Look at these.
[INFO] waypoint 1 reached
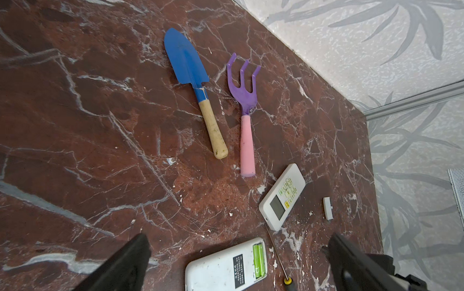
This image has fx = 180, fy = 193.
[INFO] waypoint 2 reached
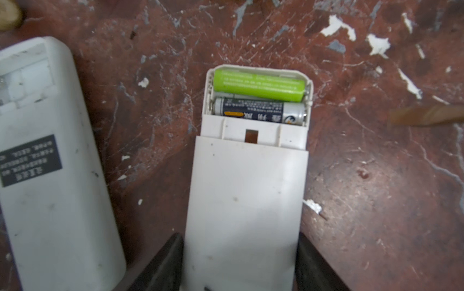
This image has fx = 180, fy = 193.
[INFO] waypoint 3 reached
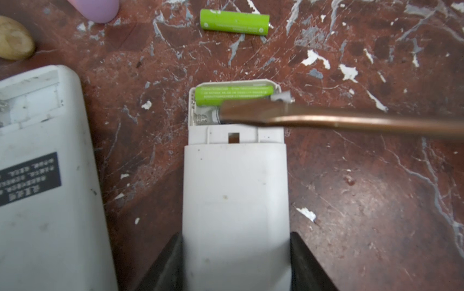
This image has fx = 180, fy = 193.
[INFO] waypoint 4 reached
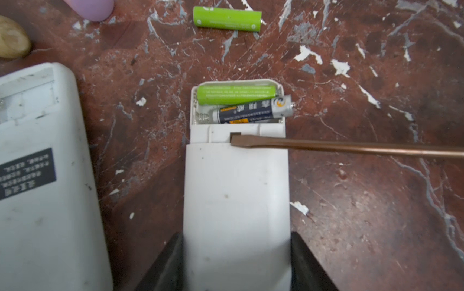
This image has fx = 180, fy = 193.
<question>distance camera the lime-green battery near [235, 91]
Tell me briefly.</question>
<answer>The depth is 10 centimeters.</answer>
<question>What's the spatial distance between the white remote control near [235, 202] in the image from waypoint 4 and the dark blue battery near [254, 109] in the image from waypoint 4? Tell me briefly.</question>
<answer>Just about 4 centimeters.</answer>
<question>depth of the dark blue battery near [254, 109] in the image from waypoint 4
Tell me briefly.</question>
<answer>Depth: 10 centimeters.</answer>
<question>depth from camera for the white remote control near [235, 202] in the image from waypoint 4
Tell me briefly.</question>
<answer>That's 9 centimeters.</answer>
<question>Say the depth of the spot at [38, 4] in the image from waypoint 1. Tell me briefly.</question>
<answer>I'd estimate 21 centimeters.</answer>
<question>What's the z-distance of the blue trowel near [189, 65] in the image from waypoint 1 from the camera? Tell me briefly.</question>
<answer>Maybe 29 centimeters.</answer>
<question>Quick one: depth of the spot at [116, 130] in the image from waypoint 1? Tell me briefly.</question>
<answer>Looks like 23 centimeters.</answer>
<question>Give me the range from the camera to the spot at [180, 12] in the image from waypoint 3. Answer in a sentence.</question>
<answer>The camera is 12 centimeters from the spot at [180, 12] in the image from waypoint 3.</answer>
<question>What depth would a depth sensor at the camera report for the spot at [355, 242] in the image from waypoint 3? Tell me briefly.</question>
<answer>The depth is 10 centimeters.</answer>
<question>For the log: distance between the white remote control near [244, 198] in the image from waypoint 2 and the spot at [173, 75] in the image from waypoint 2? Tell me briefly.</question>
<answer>7 centimeters</answer>
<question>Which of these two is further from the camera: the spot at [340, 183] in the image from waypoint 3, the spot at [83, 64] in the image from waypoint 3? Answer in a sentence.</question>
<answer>The spot at [83, 64] in the image from waypoint 3 sits farther back.</answer>
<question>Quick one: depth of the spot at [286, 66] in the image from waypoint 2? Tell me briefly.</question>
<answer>Estimated at 10 centimeters.</answer>
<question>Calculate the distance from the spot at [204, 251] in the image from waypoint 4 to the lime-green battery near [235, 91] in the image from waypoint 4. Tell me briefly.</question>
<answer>Around 8 centimeters.</answer>
